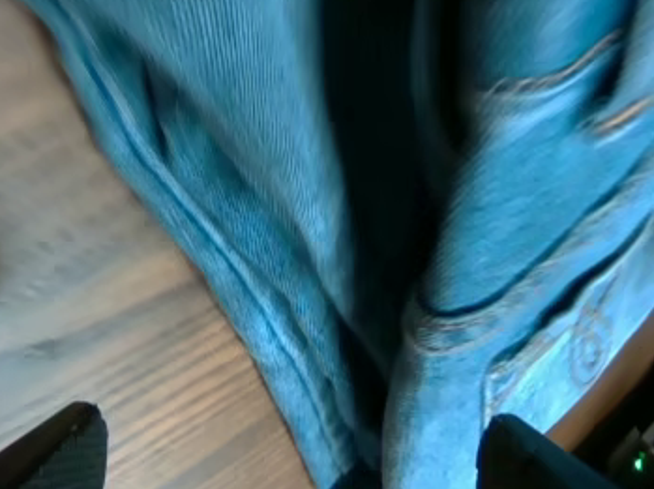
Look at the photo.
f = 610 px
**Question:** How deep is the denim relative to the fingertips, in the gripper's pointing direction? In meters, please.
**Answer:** 0.039 metres

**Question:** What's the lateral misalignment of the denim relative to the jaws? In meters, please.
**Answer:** Right 0.033 metres

